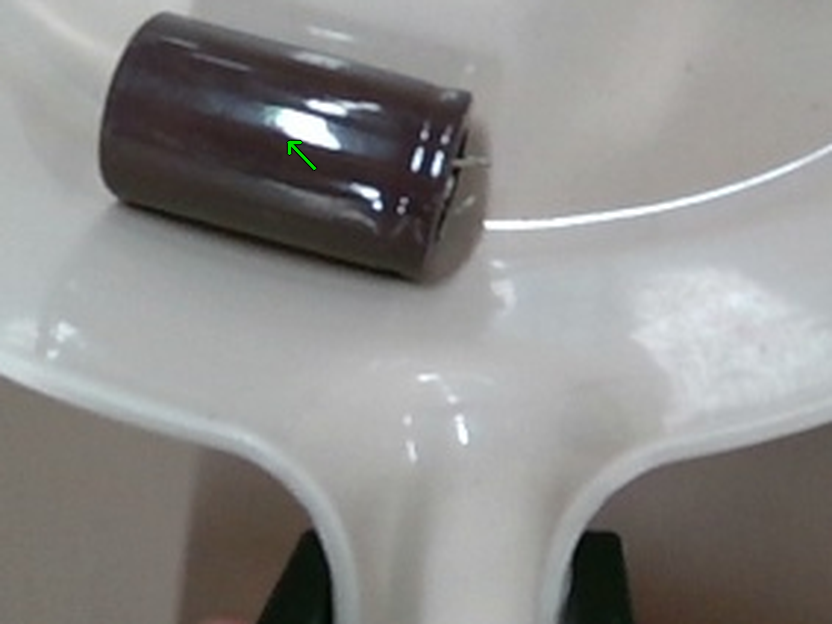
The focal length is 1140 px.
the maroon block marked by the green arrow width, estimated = 3.1 centimeters
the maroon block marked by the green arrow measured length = 6.1 centimeters
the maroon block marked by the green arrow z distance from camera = 17.2 centimeters
